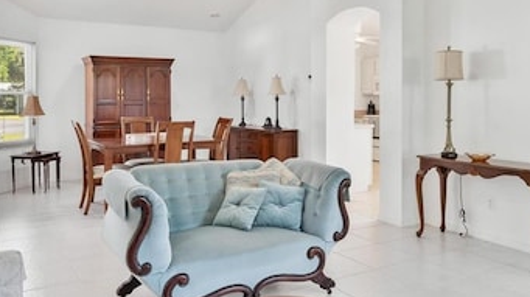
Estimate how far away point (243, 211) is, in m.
3.323
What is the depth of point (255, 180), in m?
3.502
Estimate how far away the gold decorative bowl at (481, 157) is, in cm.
423.4
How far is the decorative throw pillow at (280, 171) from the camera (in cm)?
359.3
